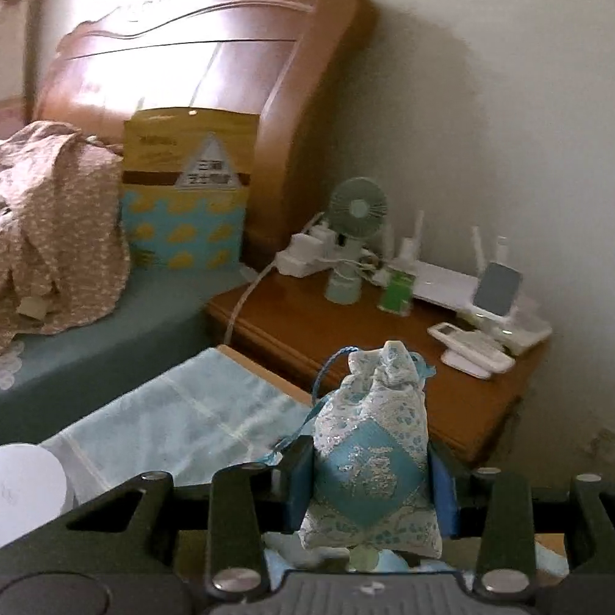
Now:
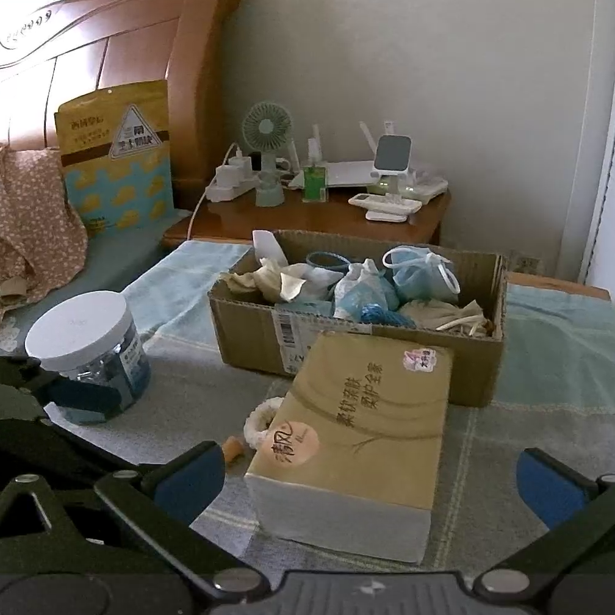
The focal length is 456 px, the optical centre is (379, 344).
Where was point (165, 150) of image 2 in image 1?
[242, 196]
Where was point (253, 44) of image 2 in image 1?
[374, 96]
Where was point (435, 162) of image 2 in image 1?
[544, 299]
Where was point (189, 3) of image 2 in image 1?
[310, 28]
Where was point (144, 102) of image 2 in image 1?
[227, 135]
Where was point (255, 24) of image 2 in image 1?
[382, 73]
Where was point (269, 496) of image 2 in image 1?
out of view
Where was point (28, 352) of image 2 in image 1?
out of view
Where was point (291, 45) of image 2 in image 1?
[417, 110]
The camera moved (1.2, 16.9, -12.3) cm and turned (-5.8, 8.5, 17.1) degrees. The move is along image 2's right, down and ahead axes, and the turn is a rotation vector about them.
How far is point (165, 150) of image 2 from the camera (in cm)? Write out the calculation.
Same point in image 1: (242, 196)
Lens distortion: too large to triangulate
Estimated depth ≈ 83.3 cm
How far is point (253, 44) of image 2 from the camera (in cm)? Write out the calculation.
Same point in image 1: (374, 96)
Lens distortion: too large to triangulate
Estimated depth ≈ 88.0 cm
